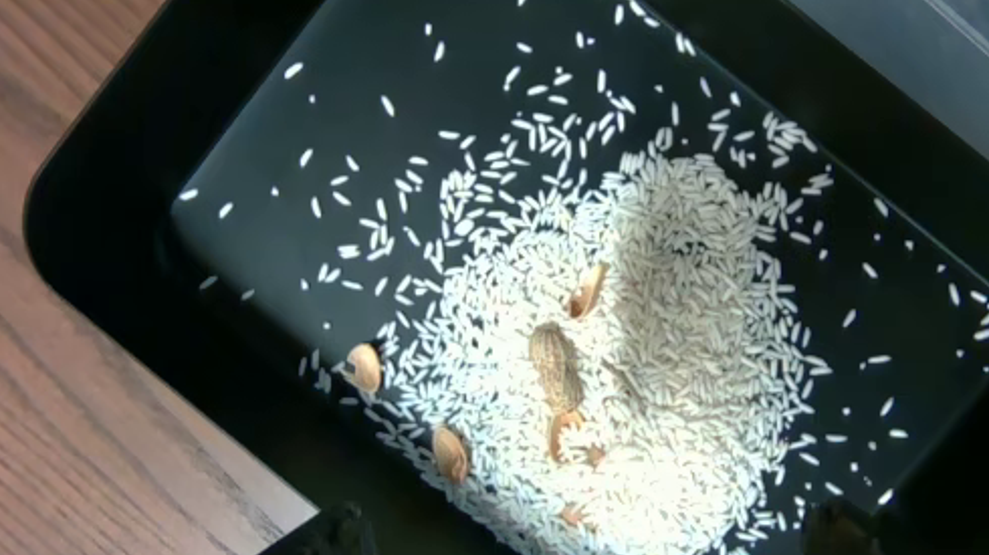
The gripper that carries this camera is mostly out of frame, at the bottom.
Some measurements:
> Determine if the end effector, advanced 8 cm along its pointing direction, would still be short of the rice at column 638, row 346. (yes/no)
Yes.
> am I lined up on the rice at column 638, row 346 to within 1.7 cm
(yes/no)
No.
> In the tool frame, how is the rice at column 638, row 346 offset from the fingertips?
1.9 cm to the right; 3.2 cm down; 11.2 cm forward.
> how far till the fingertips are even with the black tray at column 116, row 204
Around 12.4 cm.
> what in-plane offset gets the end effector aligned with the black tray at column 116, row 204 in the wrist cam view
14.4 cm to the left; 1.1 cm up.
